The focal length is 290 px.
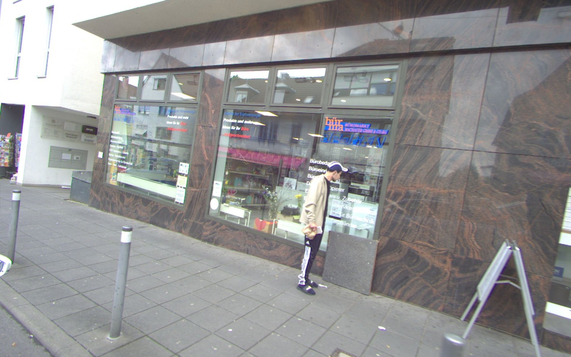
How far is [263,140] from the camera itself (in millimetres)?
12638

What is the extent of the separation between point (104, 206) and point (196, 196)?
137 inches

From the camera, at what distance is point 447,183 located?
362 cm

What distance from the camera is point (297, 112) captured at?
4.76m

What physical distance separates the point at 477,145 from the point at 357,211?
1.97 m

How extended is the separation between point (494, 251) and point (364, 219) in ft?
6.05

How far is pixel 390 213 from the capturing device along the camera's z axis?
3.92 meters

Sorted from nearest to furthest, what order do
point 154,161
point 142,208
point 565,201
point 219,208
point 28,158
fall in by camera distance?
point 565,201
point 219,208
point 142,208
point 154,161
point 28,158

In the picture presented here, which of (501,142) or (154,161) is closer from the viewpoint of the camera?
(501,142)

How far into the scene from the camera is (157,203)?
21.5 feet

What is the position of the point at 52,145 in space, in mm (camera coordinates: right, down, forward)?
(-9169, -1539, 11462)

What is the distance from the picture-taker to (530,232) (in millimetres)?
3147

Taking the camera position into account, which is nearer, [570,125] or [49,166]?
[570,125]

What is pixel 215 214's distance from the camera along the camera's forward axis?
5928 millimetres

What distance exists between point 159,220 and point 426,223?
536cm

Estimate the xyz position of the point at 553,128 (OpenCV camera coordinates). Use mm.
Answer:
(2808, -588, 3090)

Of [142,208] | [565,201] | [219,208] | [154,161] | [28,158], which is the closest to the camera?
[565,201]

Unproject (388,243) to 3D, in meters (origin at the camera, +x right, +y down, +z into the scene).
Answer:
(1.36, 0.74, 3.93)

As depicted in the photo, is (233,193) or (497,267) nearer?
(497,267)

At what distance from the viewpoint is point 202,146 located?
5.82m

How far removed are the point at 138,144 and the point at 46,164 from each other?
6.09 meters

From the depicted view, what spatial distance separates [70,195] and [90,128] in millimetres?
3670

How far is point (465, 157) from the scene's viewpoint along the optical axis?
3.50 metres
